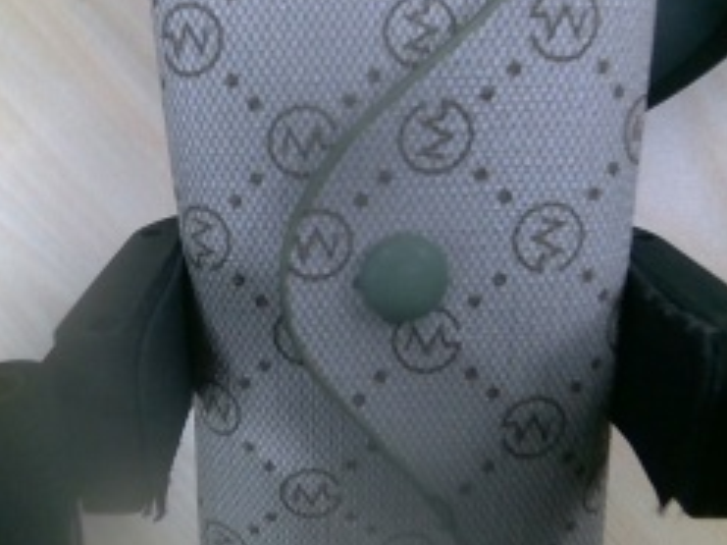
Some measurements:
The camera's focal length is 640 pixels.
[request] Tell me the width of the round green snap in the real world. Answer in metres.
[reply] 0.01
